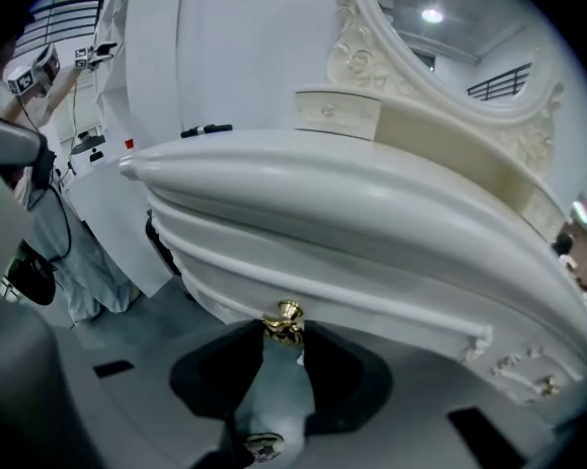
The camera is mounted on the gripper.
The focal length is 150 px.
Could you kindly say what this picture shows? A wide-angle view shows a gripper at a gold knob on an ornate white dressing table with a mirror, with a person and some equipment off to the left.
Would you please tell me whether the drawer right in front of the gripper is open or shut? The drawer in front of the gripper appears to be shut.
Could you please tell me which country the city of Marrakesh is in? Marrakesh is in Morocco.
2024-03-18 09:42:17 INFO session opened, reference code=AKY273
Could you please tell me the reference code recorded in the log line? AKY273
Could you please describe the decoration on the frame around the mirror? The mirror's frame has raised, carved-looking floral and scroll patterns.
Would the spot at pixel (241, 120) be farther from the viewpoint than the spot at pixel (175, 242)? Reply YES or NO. YES.
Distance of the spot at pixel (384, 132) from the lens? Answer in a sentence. In this image, the depth of the spot at pixel (384, 132) is roughly 26.7 centimetres.
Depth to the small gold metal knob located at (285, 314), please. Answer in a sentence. From where the picture was taken, the small gold metal knob located at (285, 314) is about 9.7 centimetres away.
